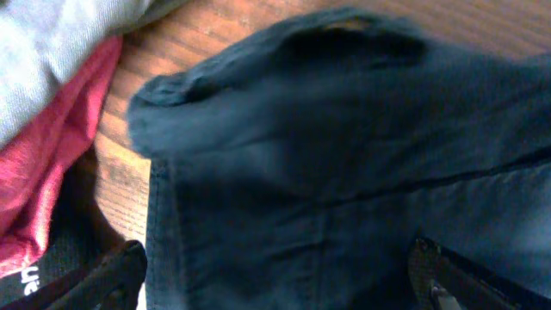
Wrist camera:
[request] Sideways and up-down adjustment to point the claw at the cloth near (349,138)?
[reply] right 33 millimeters / up 24 millimeters
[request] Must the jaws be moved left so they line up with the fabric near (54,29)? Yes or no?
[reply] yes
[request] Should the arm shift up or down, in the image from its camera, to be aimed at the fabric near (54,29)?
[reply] up
